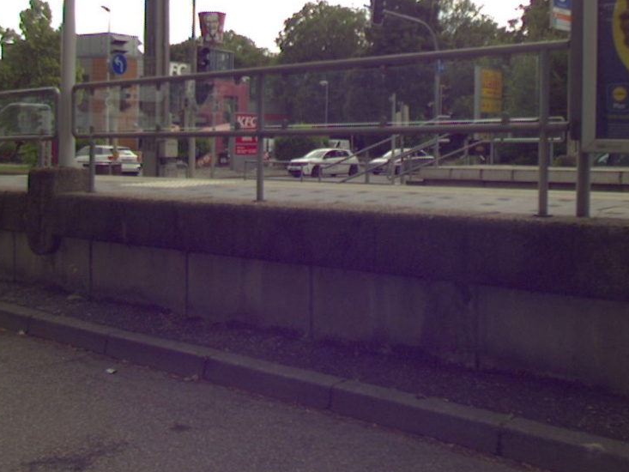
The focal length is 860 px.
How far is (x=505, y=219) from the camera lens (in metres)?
4.35

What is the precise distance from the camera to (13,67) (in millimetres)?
45485

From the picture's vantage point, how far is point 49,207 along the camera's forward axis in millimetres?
7120

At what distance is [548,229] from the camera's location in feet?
13.9

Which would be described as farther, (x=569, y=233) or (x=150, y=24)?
(x=150, y=24)

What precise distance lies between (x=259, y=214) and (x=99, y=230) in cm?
172

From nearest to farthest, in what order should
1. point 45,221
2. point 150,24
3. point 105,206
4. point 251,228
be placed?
point 251,228 < point 105,206 < point 45,221 < point 150,24

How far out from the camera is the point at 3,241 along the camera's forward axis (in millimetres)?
7795

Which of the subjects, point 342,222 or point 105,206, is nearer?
point 342,222

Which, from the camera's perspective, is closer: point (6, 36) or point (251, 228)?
point (251, 228)

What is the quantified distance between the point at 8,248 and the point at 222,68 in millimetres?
3111

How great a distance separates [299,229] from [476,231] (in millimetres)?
1238

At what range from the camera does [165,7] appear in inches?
581

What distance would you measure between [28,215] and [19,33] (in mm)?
43259

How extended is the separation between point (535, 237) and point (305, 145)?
4405 centimetres

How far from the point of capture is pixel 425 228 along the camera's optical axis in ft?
15.4

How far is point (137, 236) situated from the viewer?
6.33 meters

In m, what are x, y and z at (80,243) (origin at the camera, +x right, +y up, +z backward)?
(-1.92, -0.05, -7.05)

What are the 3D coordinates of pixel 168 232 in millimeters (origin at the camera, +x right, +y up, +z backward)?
(-1044, 33, -6123)

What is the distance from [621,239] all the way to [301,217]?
1.97 meters

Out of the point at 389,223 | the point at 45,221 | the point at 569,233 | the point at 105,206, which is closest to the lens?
the point at 569,233

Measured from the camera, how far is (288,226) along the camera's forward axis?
5.31 m

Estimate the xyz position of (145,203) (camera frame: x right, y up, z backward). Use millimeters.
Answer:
(-1243, 232, -6301)
